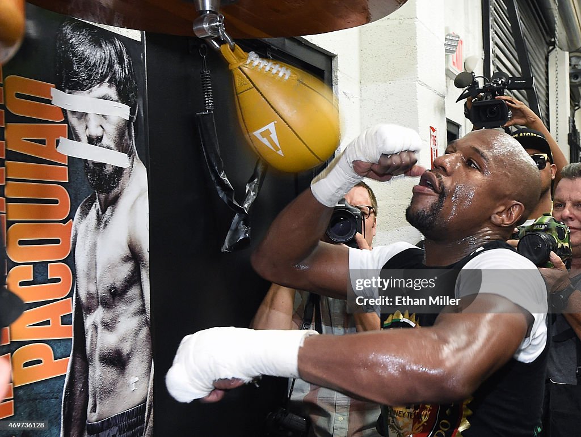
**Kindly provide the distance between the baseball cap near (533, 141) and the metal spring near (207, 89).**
Just about 1.01 m.

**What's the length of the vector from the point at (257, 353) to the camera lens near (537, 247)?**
approx 0.80 m

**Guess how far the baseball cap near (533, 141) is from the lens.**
2.47 m, roughly.

